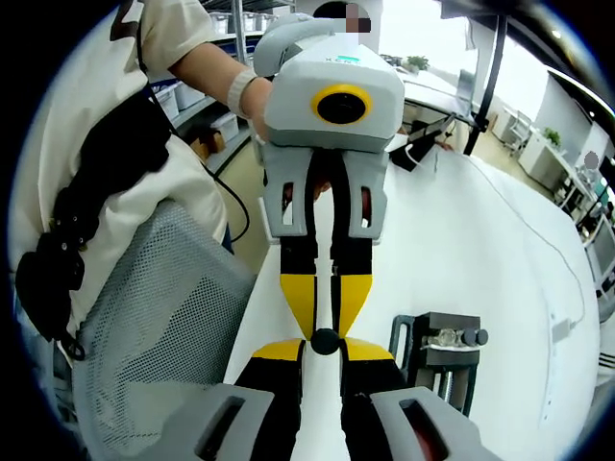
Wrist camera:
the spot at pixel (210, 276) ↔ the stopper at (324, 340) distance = 6.9 inches.
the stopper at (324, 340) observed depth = 4.6 inches.
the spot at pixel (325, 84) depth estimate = 2.8 inches.
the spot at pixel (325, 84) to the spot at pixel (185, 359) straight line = 11.7 inches.
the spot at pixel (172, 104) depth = 33.3 inches.
